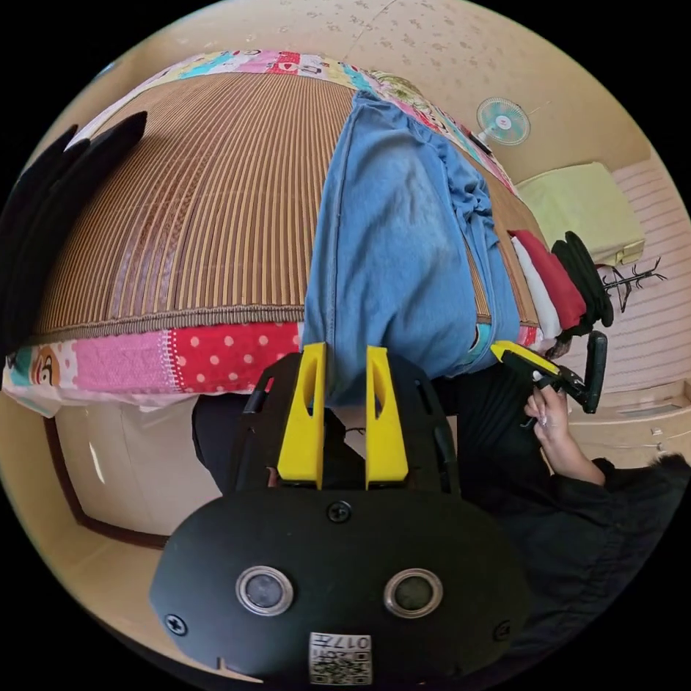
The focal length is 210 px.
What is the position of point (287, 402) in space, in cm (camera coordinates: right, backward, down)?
(-2.5, -8.5, 2.4)

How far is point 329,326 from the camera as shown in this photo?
0.19 meters

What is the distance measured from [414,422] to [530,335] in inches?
23.59

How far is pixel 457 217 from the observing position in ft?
1.11

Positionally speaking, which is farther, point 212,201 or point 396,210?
point 396,210

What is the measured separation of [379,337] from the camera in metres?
0.21

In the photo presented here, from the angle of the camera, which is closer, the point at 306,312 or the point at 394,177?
the point at 306,312

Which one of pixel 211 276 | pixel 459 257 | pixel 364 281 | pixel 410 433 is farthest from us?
pixel 459 257

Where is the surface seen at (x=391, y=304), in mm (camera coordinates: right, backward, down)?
(49, -218, -45)

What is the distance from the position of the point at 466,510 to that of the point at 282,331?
6.69 inches

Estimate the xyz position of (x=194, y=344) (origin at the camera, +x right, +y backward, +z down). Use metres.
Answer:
(-0.125, -0.146, -0.002)

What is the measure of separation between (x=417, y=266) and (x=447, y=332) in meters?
0.09

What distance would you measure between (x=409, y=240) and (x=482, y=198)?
0.35 m

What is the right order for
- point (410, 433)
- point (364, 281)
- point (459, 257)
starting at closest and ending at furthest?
point (410, 433), point (364, 281), point (459, 257)

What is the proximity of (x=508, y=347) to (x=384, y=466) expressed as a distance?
35.7 centimetres

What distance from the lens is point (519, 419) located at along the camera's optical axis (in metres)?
0.37

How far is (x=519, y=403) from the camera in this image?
1.301 feet

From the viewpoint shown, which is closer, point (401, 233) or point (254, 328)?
point (254, 328)

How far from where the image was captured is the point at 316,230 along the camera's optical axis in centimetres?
19.6

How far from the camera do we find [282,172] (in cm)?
20.5

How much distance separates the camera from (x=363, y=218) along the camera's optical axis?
0.22m

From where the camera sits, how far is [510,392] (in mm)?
430

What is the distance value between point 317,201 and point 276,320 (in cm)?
16.1
